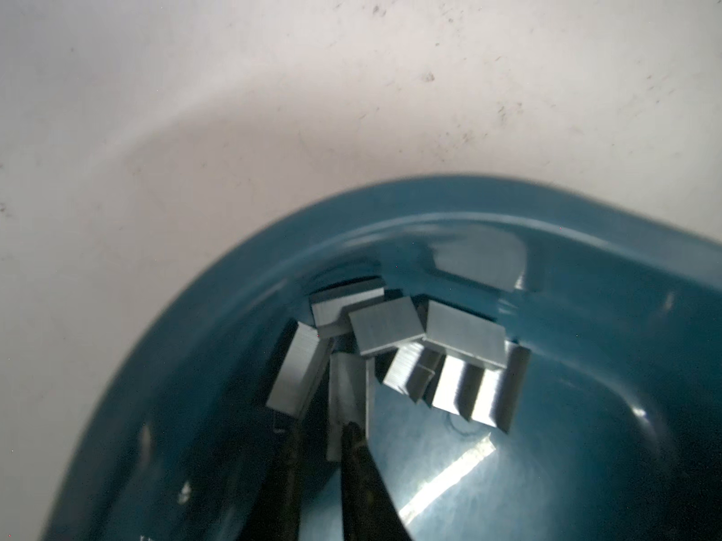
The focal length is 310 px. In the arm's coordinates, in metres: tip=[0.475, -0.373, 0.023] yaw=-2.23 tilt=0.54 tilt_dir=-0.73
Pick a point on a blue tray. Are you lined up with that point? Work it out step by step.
Blue tray: pixel (625, 457)
Spot straight below the gripper: (318, 440)
Offset right in the picture ~ 0.100 m
Offset up in the picture ~ -0.008 m
Picture right, in the arm's axes = (cos(yaw), sin(yaw)) = (cos(-2.23), sin(-2.23)) = (-0.612, -0.790)
Picture up, in the arm's axes = (-sin(yaw), cos(yaw)) = (0.790, -0.612)
Move = offset right * picture right + offset up * picture up = 0.100 * (-0.612, -0.790) + (-0.008) * (0.790, -0.612) = (-0.068, -0.074) m
New position = tip + move = (0.475, -0.373) + (-0.068, -0.074) = (0.407, -0.447) m
Distance to move = sqrt((-0.068)**2 + (-0.074)**2) = 0.100 m
Lined up (within 0.02 m)? 0.100 >= 0.02, so no
